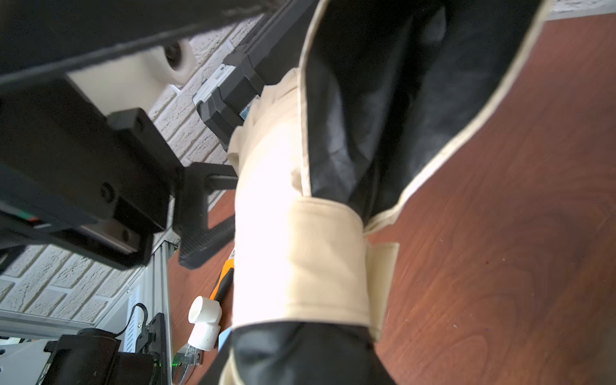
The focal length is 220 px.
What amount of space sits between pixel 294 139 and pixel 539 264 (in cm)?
22.5

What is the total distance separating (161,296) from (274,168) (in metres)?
0.53

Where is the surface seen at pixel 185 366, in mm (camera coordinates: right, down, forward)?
(-169, 246, 322)

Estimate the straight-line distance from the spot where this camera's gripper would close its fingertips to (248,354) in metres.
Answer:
0.04

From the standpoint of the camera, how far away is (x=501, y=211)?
0.20 metres

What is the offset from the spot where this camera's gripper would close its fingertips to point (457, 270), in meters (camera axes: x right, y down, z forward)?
(0.146, 0.018, 0.104)

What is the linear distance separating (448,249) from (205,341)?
1.065ft

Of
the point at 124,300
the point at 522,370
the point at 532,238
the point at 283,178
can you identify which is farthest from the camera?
the point at 124,300

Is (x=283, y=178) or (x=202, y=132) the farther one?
(x=202, y=132)

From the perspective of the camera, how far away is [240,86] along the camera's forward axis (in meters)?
0.36

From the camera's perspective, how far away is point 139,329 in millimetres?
449

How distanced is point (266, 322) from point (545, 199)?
260mm

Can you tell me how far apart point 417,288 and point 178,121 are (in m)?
0.56

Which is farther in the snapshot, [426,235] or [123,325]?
[123,325]

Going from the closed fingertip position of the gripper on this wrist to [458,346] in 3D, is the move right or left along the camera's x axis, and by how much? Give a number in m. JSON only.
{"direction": "right", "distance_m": 0.128}

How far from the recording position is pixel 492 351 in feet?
0.53

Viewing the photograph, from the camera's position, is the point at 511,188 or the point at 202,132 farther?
the point at 202,132

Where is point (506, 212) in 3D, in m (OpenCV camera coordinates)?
(0.192, 0.019, 0.199)

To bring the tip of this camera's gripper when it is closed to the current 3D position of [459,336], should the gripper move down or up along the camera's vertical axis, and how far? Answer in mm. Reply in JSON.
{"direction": "down", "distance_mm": 61}

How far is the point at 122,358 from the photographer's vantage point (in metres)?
0.33

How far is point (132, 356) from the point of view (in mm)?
340

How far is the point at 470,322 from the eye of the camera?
0.581 feet

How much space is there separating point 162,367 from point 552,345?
47.1 cm

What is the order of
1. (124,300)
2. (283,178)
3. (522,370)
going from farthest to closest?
(124,300)
(522,370)
(283,178)

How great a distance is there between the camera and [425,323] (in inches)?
7.61

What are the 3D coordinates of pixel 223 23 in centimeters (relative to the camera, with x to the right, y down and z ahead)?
(-1.8, -3.7, 5.2)

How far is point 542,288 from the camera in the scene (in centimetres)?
16.4
